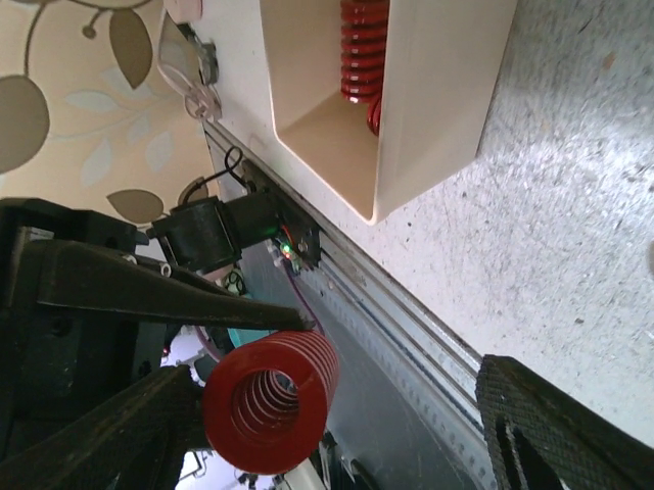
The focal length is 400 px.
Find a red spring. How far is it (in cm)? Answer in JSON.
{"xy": [269, 393], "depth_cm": 11.1}
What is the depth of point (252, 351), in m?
0.099
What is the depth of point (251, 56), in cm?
43.4
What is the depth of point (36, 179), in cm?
67.1
